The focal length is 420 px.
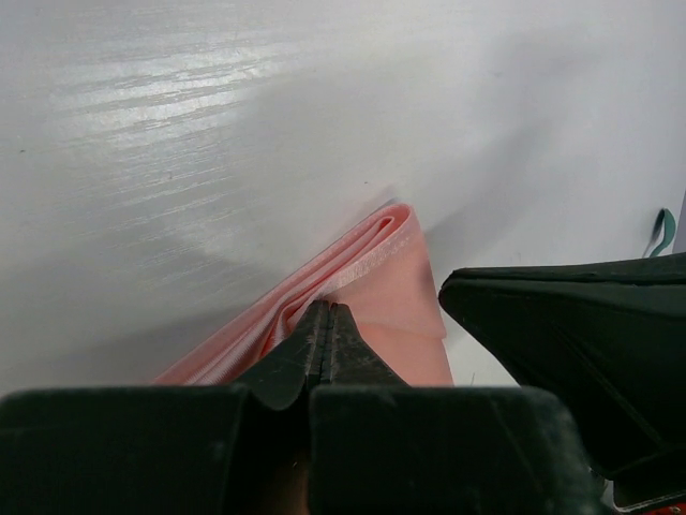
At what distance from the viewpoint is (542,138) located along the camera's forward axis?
0.243 meters

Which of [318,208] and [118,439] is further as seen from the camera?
[318,208]

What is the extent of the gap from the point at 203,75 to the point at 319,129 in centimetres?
4.1

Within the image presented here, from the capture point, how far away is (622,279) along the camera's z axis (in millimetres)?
129

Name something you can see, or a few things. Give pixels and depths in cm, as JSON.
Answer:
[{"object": "utensils", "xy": [665, 230], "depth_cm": 46.8}]

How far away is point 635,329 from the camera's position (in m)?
0.117

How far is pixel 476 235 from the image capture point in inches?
8.64

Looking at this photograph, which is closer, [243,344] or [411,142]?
[243,344]

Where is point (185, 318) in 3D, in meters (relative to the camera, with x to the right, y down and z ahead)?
(-0.047, 0.016, 0.123)

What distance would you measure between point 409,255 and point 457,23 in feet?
0.320

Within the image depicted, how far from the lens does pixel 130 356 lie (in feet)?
0.376

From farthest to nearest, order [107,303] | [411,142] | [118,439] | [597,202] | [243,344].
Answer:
1. [597,202]
2. [411,142]
3. [243,344]
4. [107,303]
5. [118,439]

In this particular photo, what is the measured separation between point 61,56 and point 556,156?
261 mm

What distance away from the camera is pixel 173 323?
0.396 ft

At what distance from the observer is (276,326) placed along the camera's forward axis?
0.463 feet

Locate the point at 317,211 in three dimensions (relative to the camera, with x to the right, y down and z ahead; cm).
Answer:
(-1.0, -1.8, 14.6)

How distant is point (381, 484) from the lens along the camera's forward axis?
0.029 meters

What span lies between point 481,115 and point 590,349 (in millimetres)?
119
